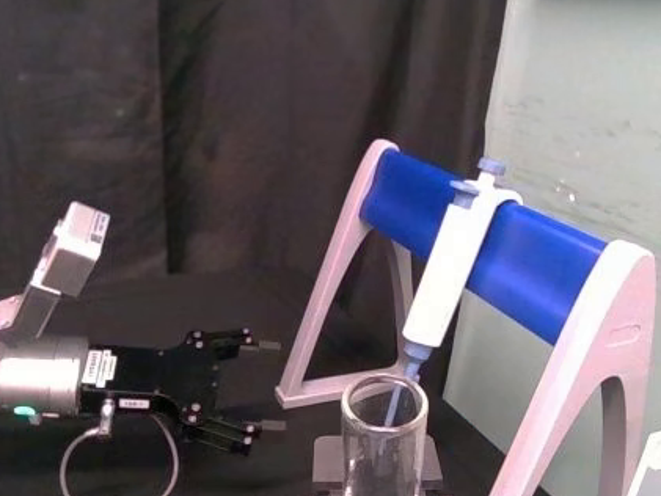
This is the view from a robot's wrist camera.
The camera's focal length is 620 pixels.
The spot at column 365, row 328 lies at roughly 810 mm from the camera.
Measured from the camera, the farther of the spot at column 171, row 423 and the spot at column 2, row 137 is the spot at column 2, row 137.
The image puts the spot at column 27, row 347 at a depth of 422 mm.
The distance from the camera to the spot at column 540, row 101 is 888 mm.
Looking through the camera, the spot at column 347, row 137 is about 934 mm away.
